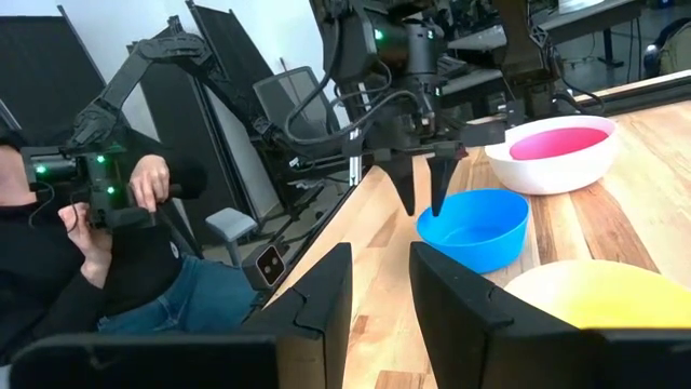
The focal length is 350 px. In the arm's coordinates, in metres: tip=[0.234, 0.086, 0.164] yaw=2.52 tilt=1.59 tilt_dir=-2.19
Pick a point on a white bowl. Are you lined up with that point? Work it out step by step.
White bowl: at (540, 174)
Going straight down, the gripper lands: below the picture
Error right in the picture ≈ 0.194 m
Error up in the picture ≈ 0.325 m
Picture right, in the arm's axes = (cos(yaw), sin(yaw)) = (cos(2.52), sin(2.52)) = (-0.813, 0.582)
Picture up, in the arm's axes = (-sin(yaw), cos(yaw)) = (-0.582, -0.813)
Move = error right · picture right + error up · picture up = 0.194 · (-0.813, 0.582) + 0.325 · (-0.582, -0.813) = (-0.347, -0.151) m
Target = tip + move = (0.234, 0.086) + (-0.347, -0.151) = (-0.113, -0.065) m
Distance to move = √((-0.347)² + (-0.151)²) = 0.378 m
Lined up (within 0.02 m)? 0.378 ≥ 0.02, so no
